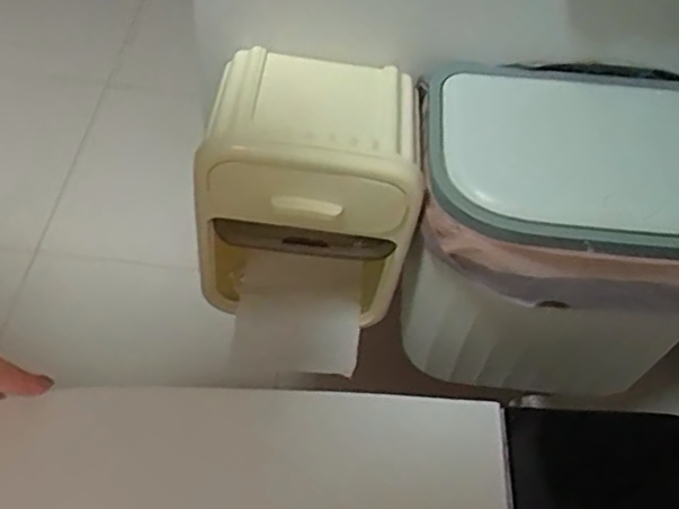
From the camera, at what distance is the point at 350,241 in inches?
21.01

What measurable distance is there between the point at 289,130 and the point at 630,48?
0.282 meters

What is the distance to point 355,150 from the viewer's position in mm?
472

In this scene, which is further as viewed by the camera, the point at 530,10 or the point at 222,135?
the point at 530,10

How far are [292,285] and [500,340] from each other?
188mm

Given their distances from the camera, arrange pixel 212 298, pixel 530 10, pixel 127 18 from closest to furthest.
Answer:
pixel 530 10
pixel 212 298
pixel 127 18

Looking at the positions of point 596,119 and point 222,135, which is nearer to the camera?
point 222,135

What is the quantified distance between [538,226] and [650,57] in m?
0.199

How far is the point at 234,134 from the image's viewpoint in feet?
1.559

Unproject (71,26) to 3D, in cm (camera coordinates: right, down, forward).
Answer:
(-54.4, -46.3, 143.1)

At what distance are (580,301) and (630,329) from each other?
0.275 ft

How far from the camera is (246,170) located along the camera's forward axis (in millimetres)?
475

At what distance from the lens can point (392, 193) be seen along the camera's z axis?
1.573 feet

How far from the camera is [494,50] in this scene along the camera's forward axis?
0.626 metres

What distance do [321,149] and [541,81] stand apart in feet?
0.649

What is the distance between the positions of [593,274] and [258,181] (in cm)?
23.8

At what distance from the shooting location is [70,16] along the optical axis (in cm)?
143.6

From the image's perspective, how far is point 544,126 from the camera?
1.964 ft

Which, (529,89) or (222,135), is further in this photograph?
(529,89)

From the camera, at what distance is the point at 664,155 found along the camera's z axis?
1.994ft

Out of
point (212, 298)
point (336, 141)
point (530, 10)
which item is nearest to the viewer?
point (336, 141)

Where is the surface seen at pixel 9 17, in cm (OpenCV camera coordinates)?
(-69.2, -49.7, 147.9)

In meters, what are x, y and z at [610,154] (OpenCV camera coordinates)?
(0.236, -0.087, 0.614)
